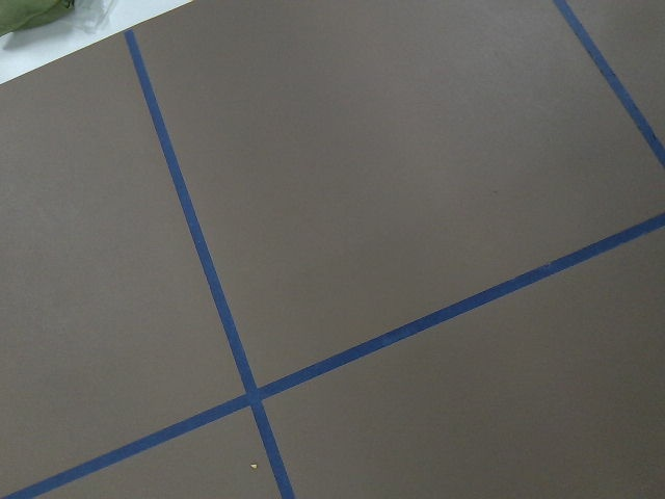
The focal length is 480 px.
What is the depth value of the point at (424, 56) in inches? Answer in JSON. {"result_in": 18.2}
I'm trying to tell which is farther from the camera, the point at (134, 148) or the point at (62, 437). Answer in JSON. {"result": "point at (134, 148)"}
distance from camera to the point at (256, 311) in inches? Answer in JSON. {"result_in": 16.4}
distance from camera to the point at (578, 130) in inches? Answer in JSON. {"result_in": 16.8}
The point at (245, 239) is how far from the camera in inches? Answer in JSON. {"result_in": 17.1}
